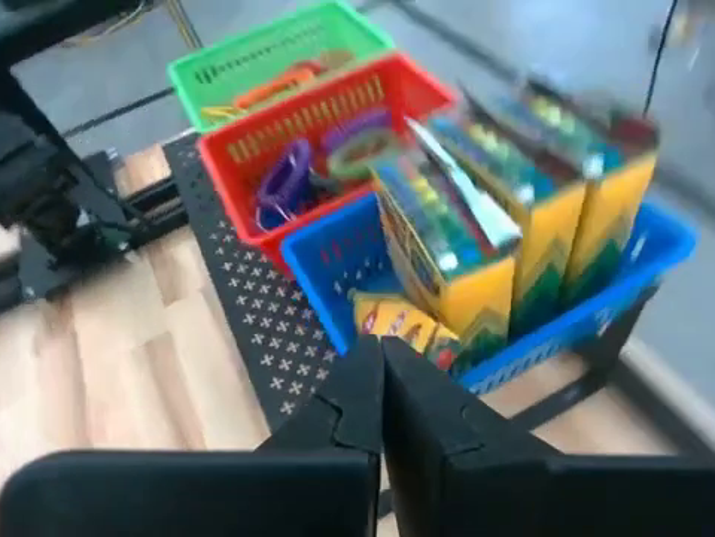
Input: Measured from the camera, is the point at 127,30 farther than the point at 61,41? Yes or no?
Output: Yes.
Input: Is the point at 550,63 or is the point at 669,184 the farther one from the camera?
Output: The point at 550,63 is more distant.
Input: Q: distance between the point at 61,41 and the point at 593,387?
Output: About 831mm.
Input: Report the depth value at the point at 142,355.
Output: Depth: 450mm.
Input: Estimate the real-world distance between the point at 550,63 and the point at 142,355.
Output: ~2029mm
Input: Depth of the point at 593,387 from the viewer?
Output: About 353mm from the camera.
